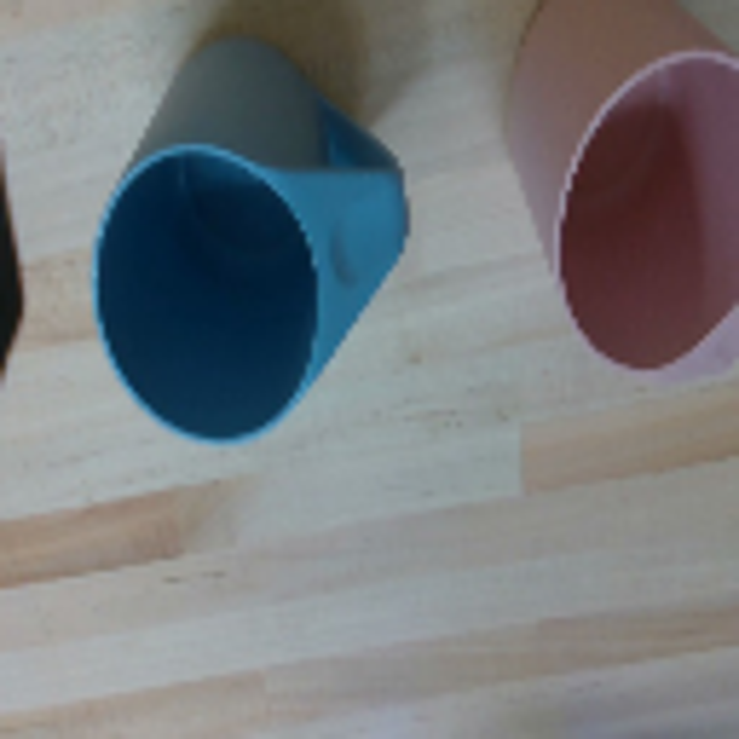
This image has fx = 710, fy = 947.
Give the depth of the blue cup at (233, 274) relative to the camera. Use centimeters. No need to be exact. 33 cm
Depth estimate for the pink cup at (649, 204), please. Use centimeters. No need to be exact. 31 cm
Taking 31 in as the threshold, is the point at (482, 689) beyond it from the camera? no
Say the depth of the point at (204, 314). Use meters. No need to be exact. 0.29 m
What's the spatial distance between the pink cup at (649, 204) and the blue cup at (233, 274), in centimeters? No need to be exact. 18 cm
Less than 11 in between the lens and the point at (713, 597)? no
